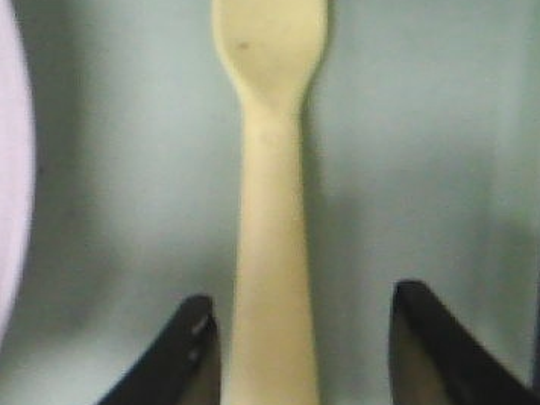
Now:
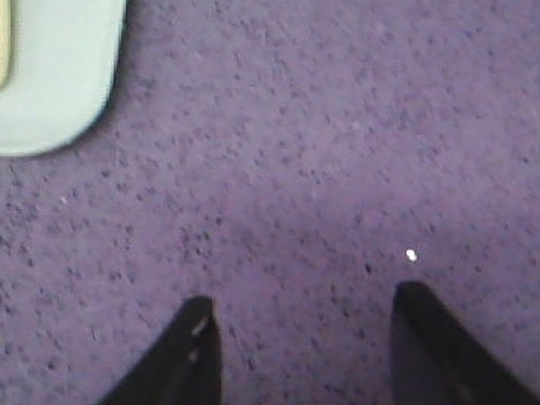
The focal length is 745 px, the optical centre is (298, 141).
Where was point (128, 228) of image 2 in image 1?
out of view
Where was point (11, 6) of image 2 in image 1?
[328, 395]
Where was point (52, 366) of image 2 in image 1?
out of view
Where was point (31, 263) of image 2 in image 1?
out of view
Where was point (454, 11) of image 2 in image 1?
out of view
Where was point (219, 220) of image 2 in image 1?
out of view
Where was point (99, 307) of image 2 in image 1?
out of view
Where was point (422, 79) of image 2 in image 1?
out of view
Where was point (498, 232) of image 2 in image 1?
out of view
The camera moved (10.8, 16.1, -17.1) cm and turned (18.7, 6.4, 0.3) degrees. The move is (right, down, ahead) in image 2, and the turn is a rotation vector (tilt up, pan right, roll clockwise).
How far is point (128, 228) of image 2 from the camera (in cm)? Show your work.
In image 1: out of view, so can't triangulate
Depth ~ 28.6 cm
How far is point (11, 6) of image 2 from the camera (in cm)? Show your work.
In image 1: (328, 395)
Lens distortion: small
Corrected for the turn = (328, 395) rotated by (-18.7, -6.4, -0.3) degrees = (244, 714)
Parallax in y = 714 - 6 = 708 px
Pixels from centre = 714 - 141 = 573 px
Depth = (focal length * move down - pixels from centre * move ahead) / parallax = (745 * 16.1 - 573 * (-17.1)) / 708 = (11994.5 - (-9798.3)) / 708 = 21792.8 / 708 = 30.8 cm
